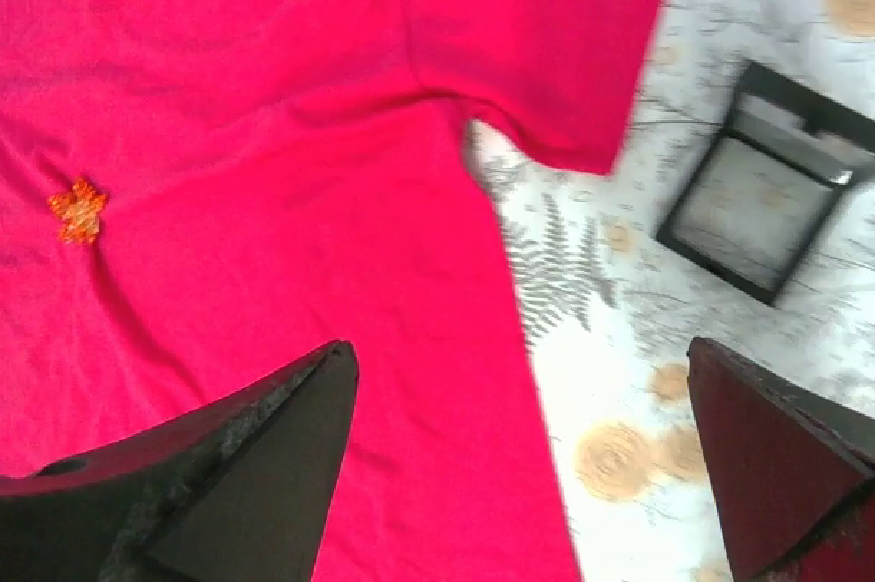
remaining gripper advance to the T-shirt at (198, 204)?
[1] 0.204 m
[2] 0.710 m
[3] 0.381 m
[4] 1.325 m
1
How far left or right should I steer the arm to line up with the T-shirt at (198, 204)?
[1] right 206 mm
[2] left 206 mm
2
